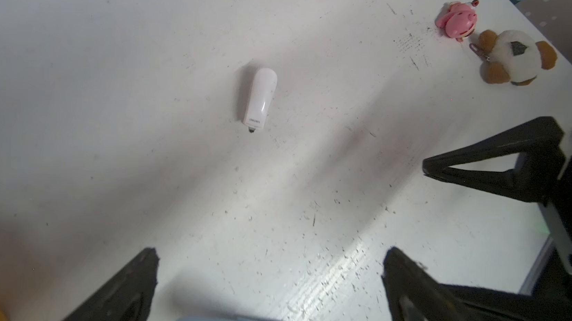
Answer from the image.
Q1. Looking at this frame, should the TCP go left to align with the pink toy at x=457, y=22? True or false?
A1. False.

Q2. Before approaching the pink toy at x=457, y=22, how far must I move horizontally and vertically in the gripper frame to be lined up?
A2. 272 millimeters right / 64 millimeters up.

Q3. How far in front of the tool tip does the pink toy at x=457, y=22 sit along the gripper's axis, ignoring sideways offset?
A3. 292 millimeters forward.

